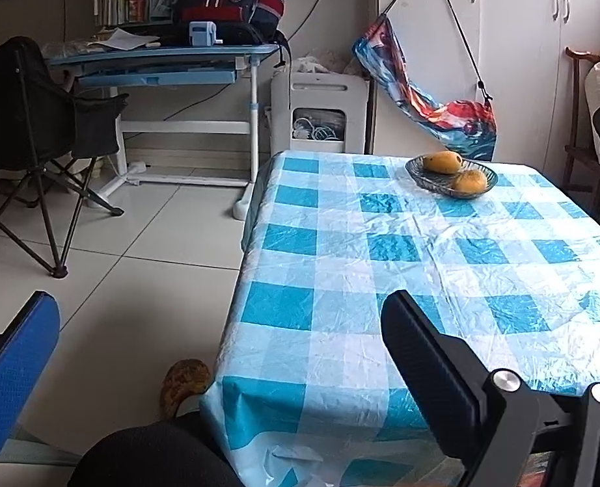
Q: Along the viewing direction, how far away is point (43,389) in centimetres? A rough figure will do. Just the number.
A: 67
Q: Point (241,146) is how far from point (417,346) in centimetres? A rough figure will do. Just the number.
A: 167
Q: which of point (417,346) and point (341,402) does the camera see from farther away
A: point (341,402)
Q: Find the depth of point (275,357). I need it in centimetres. A rough figure will do. Just the number.
A: 28
Q: Which is the more distant of point (240,150) and point (502,390)?
A: point (240,150)
Q: Is the camera more than 310 centimetres away from point (241,146)?
A: no
